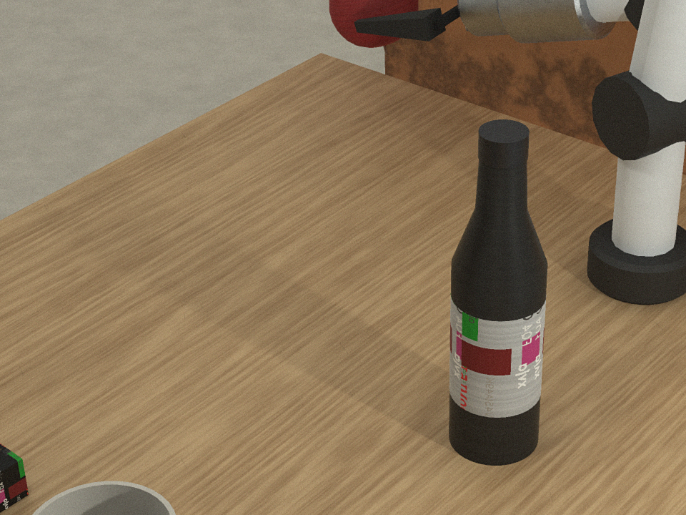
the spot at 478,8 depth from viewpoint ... 1.298 m
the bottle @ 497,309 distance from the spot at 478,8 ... 0.431 m
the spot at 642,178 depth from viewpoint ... 1.119 m
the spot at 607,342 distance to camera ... 1.121 m
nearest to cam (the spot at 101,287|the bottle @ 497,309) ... the bottle @ 497,309
